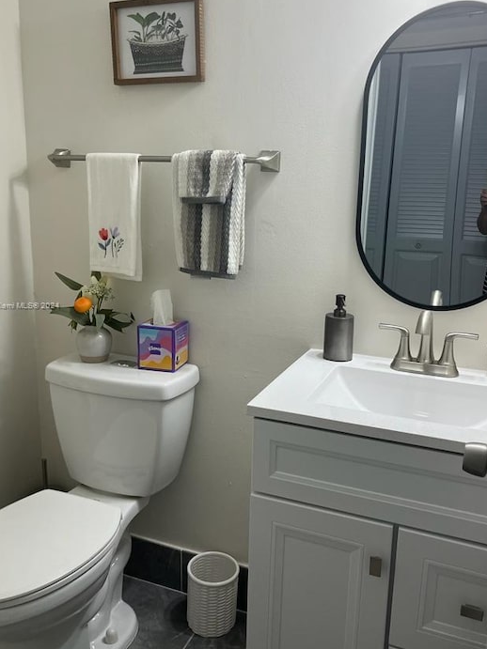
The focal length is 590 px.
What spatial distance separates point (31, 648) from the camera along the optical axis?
4.70 feet

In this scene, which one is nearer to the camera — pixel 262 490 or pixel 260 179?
pixel 262 490

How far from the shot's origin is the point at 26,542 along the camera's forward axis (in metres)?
1.42

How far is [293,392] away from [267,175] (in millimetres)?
628

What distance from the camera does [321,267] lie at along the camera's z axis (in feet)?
5.26

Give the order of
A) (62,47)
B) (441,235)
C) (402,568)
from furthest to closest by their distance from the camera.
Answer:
(62,47)
(441,235)
(402,568)

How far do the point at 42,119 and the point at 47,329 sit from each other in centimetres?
69

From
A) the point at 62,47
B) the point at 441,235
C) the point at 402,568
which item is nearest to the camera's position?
the point at 402,568

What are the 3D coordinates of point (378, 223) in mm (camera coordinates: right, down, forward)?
(352, -265, 1529)

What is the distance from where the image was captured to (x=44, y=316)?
2.00 m

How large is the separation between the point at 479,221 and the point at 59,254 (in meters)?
1.29

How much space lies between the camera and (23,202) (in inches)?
75.3

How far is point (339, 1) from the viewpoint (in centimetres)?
145

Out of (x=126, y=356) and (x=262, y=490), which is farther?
(x=126, y=356)

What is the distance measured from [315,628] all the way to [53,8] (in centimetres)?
185

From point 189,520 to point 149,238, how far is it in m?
0.93

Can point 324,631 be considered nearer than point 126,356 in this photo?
Yes

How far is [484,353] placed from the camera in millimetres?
1488

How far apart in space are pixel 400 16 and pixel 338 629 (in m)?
1.42

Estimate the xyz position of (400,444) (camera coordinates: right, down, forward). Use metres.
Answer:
(0.30, 0.23, 1.14)

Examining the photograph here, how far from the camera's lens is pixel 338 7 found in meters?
1.46

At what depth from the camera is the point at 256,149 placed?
1613 mm

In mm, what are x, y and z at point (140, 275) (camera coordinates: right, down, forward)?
(-306, -146, 1740)
